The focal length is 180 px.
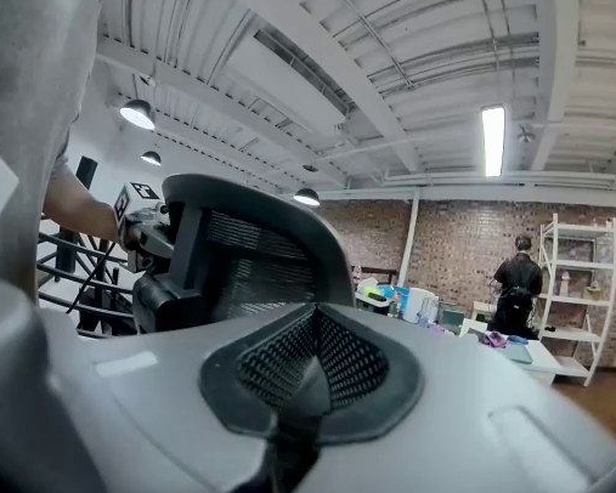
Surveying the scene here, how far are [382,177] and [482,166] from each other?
1827mm

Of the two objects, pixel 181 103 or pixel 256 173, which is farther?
pixel 256 173

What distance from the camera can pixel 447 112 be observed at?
1439mm

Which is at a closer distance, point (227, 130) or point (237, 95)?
point (237, 95)

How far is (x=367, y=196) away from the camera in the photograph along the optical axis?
3.777 metres

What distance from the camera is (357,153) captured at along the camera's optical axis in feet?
8.822

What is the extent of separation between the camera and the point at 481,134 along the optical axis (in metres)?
1.500

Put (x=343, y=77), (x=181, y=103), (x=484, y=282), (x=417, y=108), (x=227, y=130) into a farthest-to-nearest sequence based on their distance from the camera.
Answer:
(x=227, y=130) > (x=181, y=103) > (x=484, y=282) > (x=417, y=108) > (x=343, y=77)

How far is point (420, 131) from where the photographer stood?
1939mm

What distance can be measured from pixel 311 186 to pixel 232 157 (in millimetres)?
2456

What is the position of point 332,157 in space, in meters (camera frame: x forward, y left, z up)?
(2.632, -0.374, 1.391)

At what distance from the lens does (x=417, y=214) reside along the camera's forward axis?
9.636ft

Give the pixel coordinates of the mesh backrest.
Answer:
[248,264]

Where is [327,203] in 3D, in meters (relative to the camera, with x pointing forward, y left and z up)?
(4.707, -0.509, 1.129)

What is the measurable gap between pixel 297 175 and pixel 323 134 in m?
2.970

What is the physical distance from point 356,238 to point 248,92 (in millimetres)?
3357

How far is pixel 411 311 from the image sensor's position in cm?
115.5

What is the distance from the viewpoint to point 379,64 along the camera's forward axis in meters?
1.172
